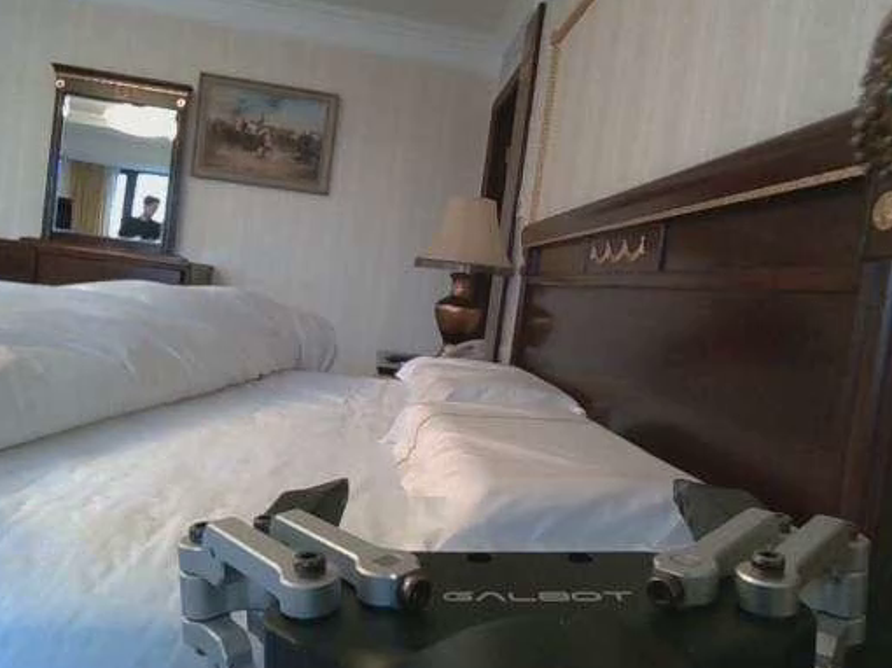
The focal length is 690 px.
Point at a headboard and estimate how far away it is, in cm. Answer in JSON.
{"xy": [742, 312], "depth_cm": 106.6}
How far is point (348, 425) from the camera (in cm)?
155.6
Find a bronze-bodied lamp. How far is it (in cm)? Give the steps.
Location: (466, 243)
Edge pixels: (436, 319), (494, 202)
Size in pixels = √((494 − 436)² + (319 − 202)²) = 131 px
Actual size ≈ 56.6 cm
Depth = focal length × actual size ÷ size in pixels = 690 × 56.6 ÷ 131 = 298.1 cm
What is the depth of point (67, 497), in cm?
88.1
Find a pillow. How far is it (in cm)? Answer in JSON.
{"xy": [509, 383], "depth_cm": 181.8}
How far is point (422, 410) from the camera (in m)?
1.33
